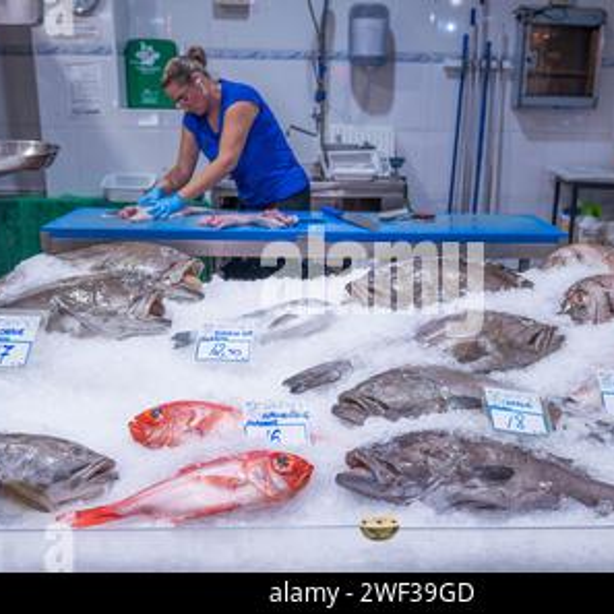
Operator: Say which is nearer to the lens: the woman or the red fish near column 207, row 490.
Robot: The red fish.
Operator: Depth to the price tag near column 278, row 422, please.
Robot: About 1.98m.
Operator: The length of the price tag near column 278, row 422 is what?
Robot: About 0.11m.
